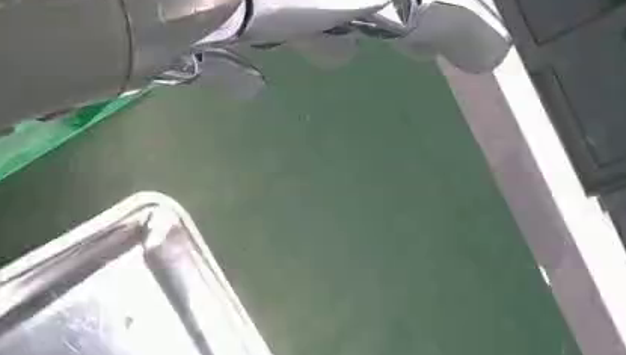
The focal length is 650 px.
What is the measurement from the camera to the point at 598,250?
227.4 centimetres

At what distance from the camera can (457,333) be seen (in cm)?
55.5

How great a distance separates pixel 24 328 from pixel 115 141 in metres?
0.15

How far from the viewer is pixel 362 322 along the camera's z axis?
1.551 feet

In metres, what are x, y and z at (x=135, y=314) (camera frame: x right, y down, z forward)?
(-0.075, 0.058, 0.272)

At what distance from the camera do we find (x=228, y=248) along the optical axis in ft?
1.33

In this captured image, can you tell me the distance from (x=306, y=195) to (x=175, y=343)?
0.21 metres

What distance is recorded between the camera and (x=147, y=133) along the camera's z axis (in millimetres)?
392

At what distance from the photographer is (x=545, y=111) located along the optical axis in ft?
7.66

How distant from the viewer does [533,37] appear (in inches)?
91.99

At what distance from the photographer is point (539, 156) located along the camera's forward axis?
7.340 feet

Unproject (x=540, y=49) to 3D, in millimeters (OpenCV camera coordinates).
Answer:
(817, -457, 2323)

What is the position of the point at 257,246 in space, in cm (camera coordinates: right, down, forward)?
(-3.6, 4.6, 42.3)

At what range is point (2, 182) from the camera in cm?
32.1
